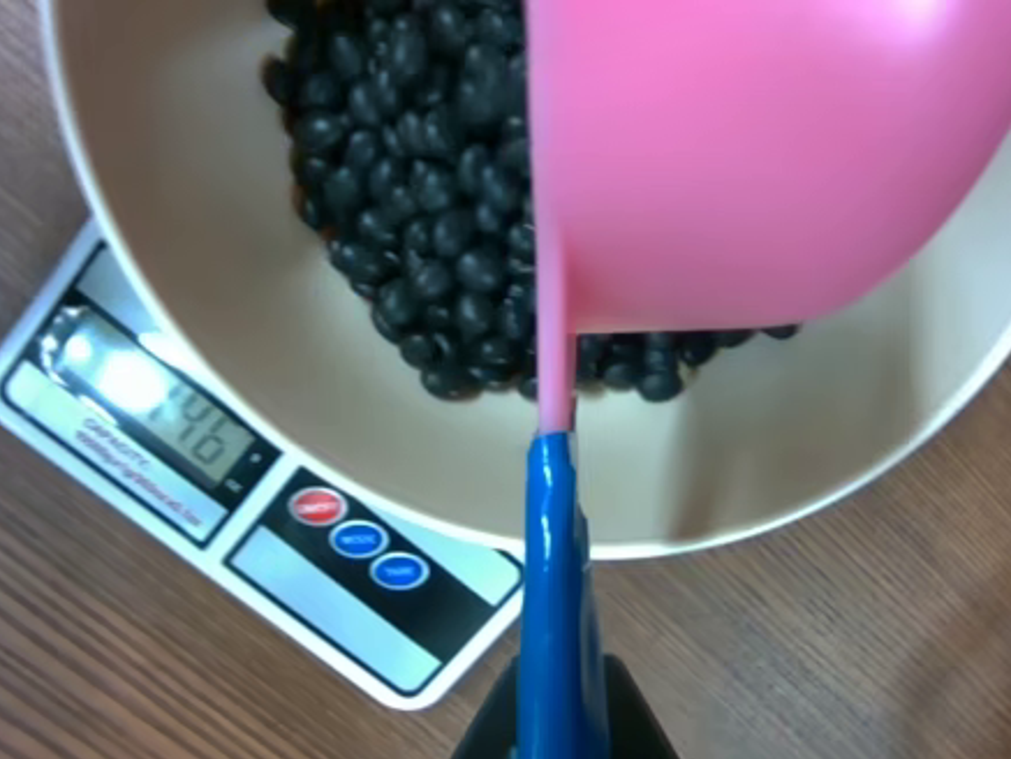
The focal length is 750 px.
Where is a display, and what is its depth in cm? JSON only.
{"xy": [100, 357], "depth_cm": 19.4}
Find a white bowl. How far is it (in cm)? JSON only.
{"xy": [803, 413], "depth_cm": 15.4}
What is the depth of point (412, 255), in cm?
16.5
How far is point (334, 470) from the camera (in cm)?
12.0
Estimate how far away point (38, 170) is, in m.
0.204
